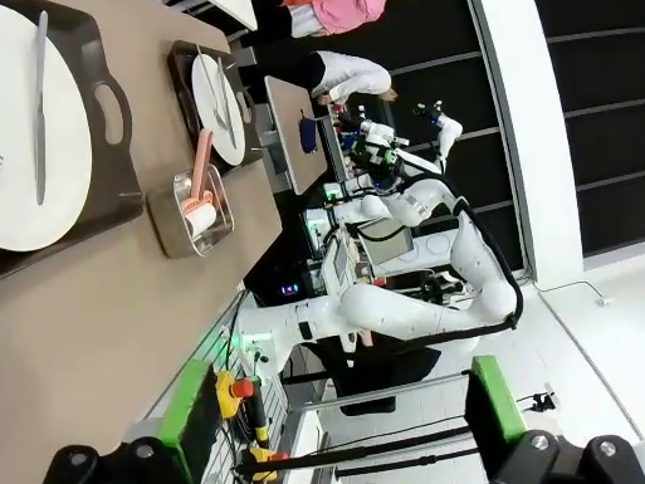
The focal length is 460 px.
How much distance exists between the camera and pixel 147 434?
10.3cm

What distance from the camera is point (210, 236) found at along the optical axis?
76.3 cm

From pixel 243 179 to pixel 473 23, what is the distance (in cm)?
384.3

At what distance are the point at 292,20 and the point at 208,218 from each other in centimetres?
246.7

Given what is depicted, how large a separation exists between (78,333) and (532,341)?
13.736ft

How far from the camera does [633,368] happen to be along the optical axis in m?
2.994

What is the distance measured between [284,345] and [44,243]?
843mm

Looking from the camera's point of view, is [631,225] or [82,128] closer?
[82,128]

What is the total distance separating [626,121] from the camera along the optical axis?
13.145ft

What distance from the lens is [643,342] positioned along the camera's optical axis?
3.194 metres

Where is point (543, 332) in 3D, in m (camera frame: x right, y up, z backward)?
(2.104, -0.865, -3.950)

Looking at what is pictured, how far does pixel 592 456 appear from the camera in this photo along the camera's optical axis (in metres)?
0.085

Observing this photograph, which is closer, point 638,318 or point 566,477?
point 566,477

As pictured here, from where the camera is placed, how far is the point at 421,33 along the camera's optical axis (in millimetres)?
4048

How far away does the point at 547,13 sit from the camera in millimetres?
3715

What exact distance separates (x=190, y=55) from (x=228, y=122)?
18.8 cm

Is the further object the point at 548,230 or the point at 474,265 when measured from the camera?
the point at 548,230

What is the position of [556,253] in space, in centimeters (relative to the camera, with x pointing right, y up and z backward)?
(252.2, -12.3, -449.7)

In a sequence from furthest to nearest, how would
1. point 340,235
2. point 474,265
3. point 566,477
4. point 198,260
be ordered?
point 340,235 → point 474,265 → point 198,260 → point 566,477

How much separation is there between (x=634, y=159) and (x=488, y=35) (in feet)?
7.061

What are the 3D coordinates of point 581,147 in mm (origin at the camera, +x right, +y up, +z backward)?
(2710, 993, -4197)

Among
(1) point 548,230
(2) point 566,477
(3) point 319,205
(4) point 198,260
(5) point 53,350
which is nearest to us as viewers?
(2) point 566,477

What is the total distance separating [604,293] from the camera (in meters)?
4.077
